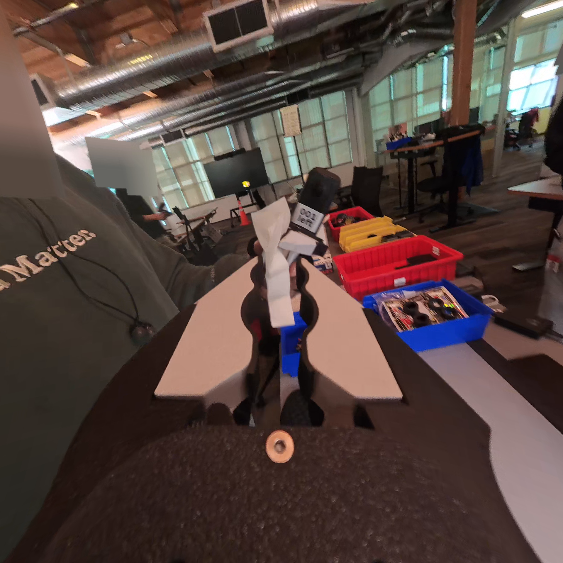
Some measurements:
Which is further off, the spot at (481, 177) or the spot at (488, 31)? The spot at (488, 31)
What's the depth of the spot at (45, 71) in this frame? 10.7 feet
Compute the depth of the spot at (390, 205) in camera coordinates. 16.0 feet
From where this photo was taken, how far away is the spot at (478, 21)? 12.6 feet
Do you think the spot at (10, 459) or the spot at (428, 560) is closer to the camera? The spot at (428, 560)
